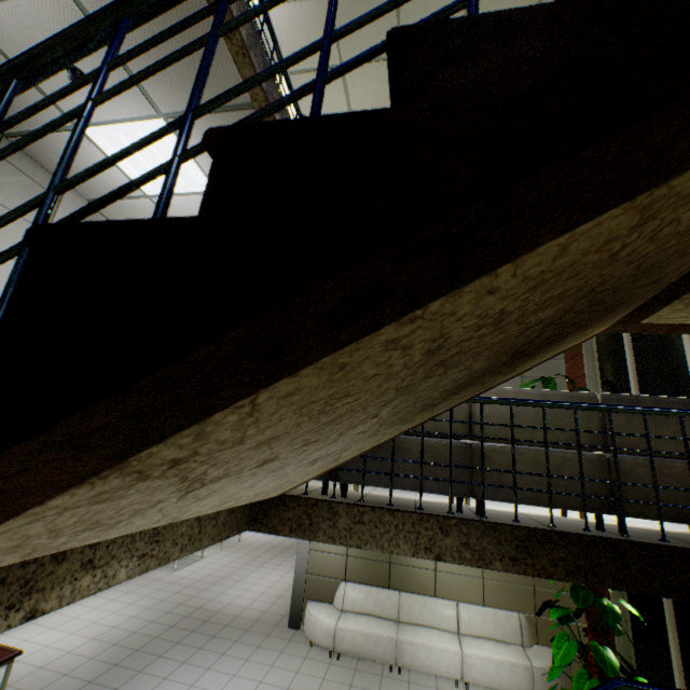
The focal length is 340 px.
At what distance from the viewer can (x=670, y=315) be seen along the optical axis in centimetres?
248

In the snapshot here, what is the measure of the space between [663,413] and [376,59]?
6.56 metres

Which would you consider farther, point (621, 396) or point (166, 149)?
point (166, 149)

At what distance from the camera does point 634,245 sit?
3.02ft

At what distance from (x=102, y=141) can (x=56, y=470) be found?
175 inches

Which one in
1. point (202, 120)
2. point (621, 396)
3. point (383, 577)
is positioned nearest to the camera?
point (621, 396)

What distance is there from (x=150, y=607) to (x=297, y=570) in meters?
3.54

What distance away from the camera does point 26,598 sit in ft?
4.04

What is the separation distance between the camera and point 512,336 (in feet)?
4.25

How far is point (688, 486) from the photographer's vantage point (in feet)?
8.74

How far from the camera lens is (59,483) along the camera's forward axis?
62cm

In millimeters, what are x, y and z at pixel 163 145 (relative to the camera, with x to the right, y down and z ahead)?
(-1918, -2112, 3643)

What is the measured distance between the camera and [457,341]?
38.9 inches

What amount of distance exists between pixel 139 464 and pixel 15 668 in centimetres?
867

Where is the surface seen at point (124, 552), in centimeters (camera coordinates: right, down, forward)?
(-105, 99, 164)

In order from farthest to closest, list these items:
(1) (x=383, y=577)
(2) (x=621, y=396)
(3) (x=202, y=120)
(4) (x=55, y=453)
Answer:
(1) (x=383, y=577) → (3) (x=202, y=120) → (2) (x=621, y=396) → (4) (x=55, y=453)

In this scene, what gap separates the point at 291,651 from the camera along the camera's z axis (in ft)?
22.7

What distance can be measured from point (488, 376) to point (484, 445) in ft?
4.06

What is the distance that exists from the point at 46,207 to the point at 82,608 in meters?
10.8

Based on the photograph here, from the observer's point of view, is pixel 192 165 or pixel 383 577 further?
pixel 383 577

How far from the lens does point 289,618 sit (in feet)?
25.9

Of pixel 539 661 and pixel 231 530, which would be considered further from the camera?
pixel 539 661

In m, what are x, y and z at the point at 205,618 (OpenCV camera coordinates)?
(-3.19, 6.24, 7.88)
